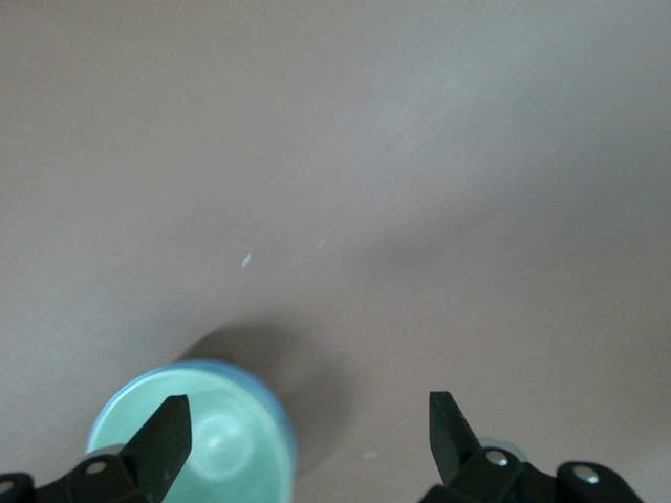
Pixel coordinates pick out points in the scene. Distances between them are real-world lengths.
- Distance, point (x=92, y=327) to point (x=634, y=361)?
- ~42.7 cm
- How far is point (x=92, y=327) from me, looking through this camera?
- ~30.6 cm
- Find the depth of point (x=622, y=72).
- ~31.0 cm
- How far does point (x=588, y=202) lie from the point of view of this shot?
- ~31.6 cm
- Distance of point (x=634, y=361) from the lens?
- ~32.4 cm
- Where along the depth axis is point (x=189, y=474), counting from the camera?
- ~28.9 cm
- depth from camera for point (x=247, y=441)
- ~29.2 cm
